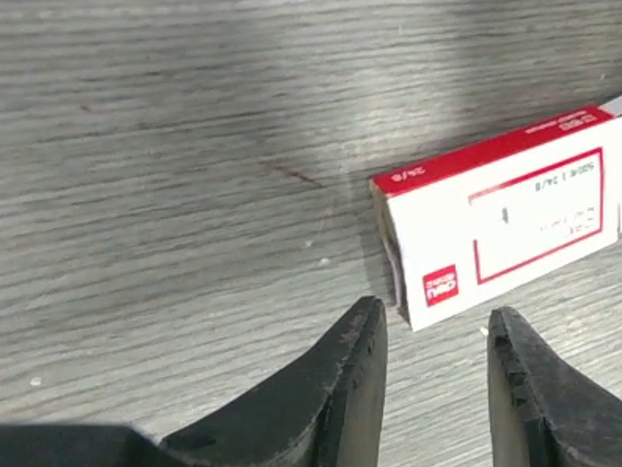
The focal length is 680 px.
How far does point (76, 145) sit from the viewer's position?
0.459 ft

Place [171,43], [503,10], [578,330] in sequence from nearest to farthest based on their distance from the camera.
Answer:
[171,43] → [503,10] → [578,330]

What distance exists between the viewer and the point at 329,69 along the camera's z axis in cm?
15.0

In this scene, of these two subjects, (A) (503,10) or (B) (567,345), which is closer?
(A) (503,10)

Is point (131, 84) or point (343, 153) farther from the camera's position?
point (343, 153)

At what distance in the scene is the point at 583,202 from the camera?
0.570 ft

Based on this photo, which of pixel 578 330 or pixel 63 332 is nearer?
pixel 63 332

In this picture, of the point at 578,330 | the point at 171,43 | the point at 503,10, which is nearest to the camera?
the point at 171,43

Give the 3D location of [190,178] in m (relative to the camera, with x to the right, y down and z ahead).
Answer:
(-0.024, -0.012, 0.150)

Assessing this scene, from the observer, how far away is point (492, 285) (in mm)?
175

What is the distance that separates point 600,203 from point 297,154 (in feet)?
0.278

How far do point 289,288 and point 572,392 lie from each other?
0.301 ft

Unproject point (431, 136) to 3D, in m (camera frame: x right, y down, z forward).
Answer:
(0.030, -0.024, 0.165)

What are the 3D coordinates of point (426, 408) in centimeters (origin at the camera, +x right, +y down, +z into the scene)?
(3.5, 5.3, 20.2)

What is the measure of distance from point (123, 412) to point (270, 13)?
0.315ft

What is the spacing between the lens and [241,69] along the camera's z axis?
0.472 ft

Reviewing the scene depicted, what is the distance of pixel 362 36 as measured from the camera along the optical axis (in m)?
0.150

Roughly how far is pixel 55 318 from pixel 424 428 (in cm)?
11.0

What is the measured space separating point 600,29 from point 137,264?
0.129m

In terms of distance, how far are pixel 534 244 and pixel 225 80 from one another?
89mm

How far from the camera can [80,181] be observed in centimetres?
14.3

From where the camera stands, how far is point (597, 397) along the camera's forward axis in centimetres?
8.5

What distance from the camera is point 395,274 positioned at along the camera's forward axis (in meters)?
0.170
